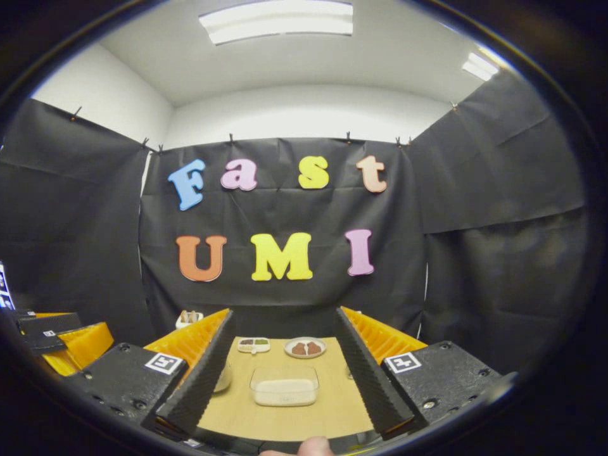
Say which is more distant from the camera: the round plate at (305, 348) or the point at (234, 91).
point at (234, 91)
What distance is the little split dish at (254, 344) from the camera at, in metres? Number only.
0.830
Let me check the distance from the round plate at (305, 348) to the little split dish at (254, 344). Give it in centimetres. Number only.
25.7
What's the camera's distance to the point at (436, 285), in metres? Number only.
1.033
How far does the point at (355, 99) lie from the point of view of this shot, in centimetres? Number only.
177.1
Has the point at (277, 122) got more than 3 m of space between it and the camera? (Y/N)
N
